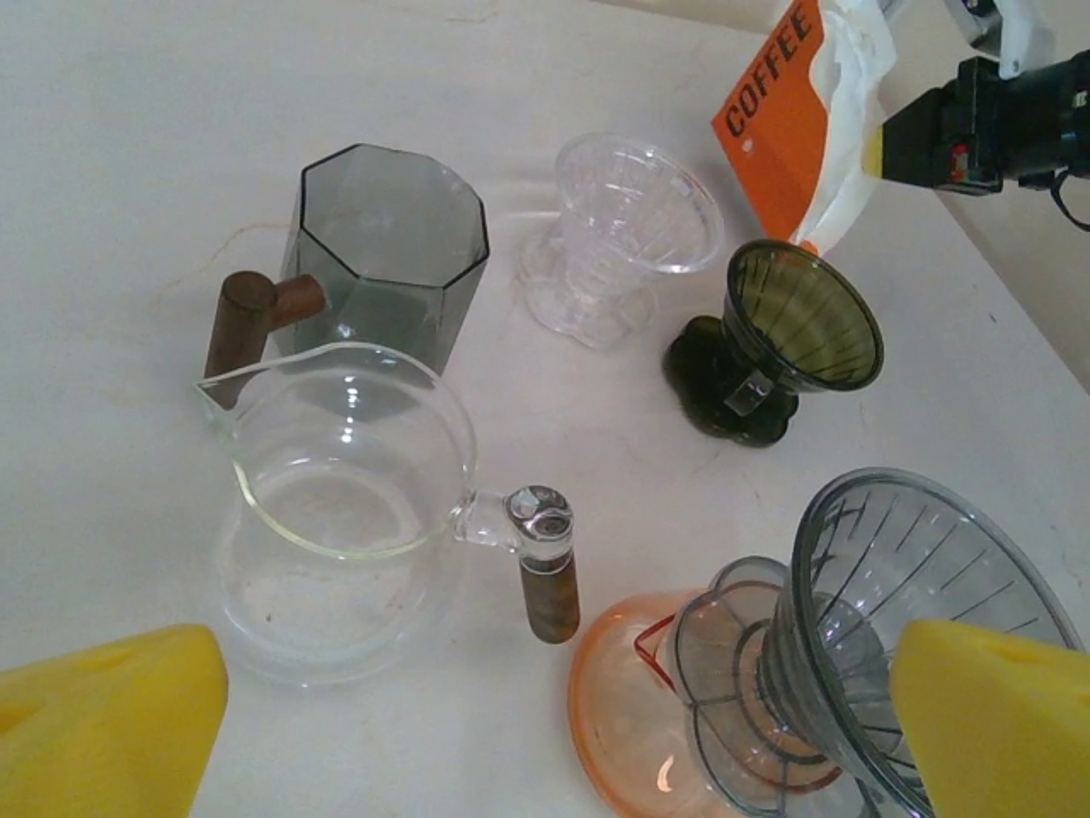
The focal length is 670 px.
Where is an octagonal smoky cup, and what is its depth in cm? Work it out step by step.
Location: (392, 251)
Edge pixels: (286, 244), (484, 266)
Size in pixels = sqrt((484 - 286)^2 + (266 - 244)^2) = 199 px
Actual size: about 8.1 cm
Distance = focal length * actual size / size in pixels = 670 * 8.1 / 199 = 27.3 cm
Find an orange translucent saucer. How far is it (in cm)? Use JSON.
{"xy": [632, 725], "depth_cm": 30.4}
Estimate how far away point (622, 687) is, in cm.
31.1
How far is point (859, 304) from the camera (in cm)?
40.2
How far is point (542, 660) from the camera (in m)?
0.31
